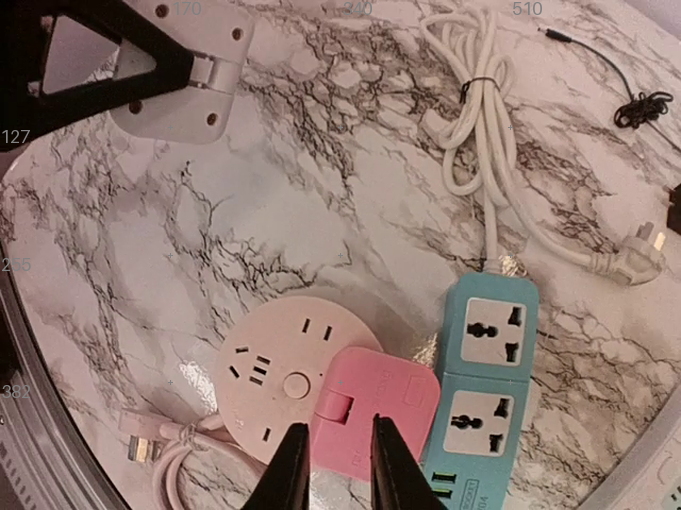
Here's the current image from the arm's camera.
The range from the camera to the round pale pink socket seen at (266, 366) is 19.4 cm.
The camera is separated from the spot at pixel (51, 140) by 33.3 cm.
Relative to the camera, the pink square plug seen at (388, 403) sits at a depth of 16.3 cm.
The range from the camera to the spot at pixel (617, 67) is 23.9 cm.
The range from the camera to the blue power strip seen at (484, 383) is 17.1 cm.
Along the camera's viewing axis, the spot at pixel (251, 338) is 20.0 cm out.
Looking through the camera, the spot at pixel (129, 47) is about 11.3 cm away.
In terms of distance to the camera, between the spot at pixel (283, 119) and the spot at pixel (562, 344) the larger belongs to the spot at pixel (283, 119).
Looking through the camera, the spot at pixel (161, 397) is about 22.8 cm away.
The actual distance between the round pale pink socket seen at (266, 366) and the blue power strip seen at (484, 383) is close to 11.8 cm.
